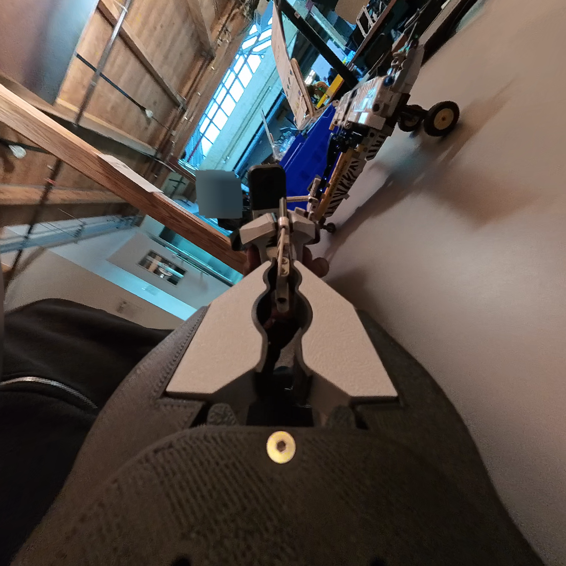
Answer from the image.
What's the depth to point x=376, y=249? Looks like 24.3 cm.
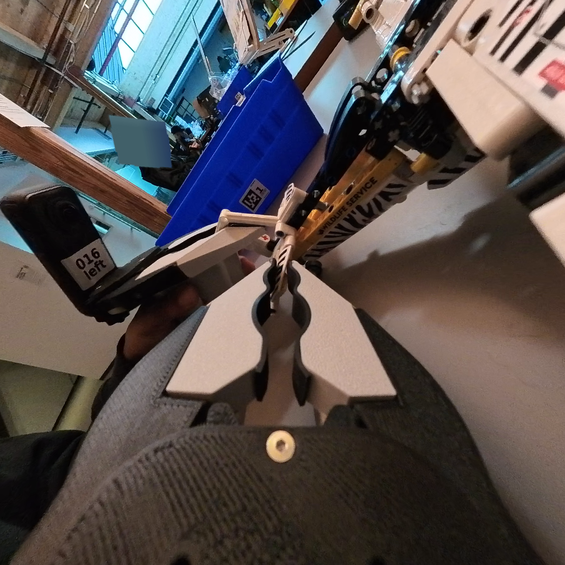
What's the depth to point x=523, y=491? Looks like 7.9 cm.
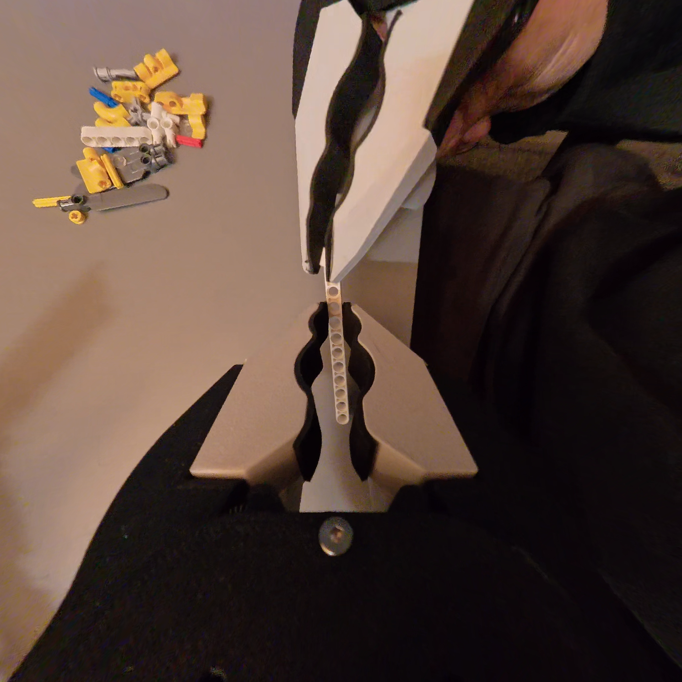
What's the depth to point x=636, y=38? Looks like 15.1 cm.
